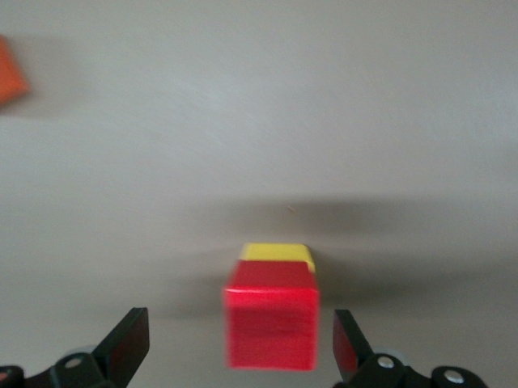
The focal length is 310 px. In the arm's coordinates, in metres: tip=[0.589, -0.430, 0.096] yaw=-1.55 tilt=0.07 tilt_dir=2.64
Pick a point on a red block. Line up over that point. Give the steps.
Red block: at (272, 322)
Going straight down, the gripper lands at: (243, 305)
Gap right in the image ~ 0.016 m
Gap up in the image ~ -0.011 m
Image right, in the arm's axes = (cos(yaw), sin(yaw)) = (cos(-1.55), sin(-1.55)) = (0.021, -1.000)
Image up, in the arm's axes = (-sin(yaw), cos(yaw)) = (1.000, 0.021)
Move = gap right * image right + gap up * image up = 0.016 * (0.021, -1.000) + (-0.011) * (1.000, 0.021) = (-0.011, -0.016) m
Goal = tip + move = (0.589, -0.430) + (-0.011, -0.016) = (0.578, -0.446) m
Length of the move = sqrt((-0.011)**2 + (-0.016)**2) = 0.019 m
Lined up before moving (within 0.02 m)? 0.019 < 0.02, so yes
